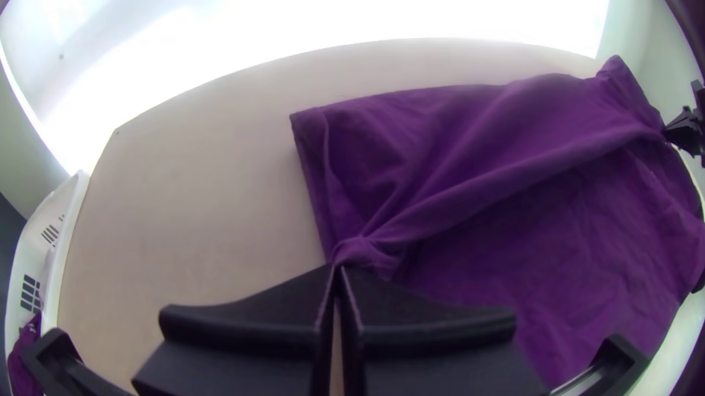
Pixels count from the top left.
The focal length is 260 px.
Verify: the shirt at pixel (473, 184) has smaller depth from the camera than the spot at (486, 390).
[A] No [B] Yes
[A] No
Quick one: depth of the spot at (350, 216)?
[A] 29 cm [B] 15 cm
[B] 15 cm
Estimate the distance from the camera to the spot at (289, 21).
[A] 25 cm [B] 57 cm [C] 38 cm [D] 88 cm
[C] 38 cm
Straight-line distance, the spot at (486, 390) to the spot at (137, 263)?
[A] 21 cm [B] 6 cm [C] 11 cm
[A] 21 cm
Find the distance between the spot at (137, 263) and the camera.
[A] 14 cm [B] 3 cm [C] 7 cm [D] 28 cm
[A] 14 cm
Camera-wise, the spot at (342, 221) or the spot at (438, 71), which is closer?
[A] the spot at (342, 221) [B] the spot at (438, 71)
[A] the spot at (342, 221)
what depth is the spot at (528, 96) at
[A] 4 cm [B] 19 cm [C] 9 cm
[B] 19 cm
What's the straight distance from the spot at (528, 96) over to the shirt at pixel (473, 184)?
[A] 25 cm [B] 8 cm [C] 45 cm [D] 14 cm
[D] 14 cm
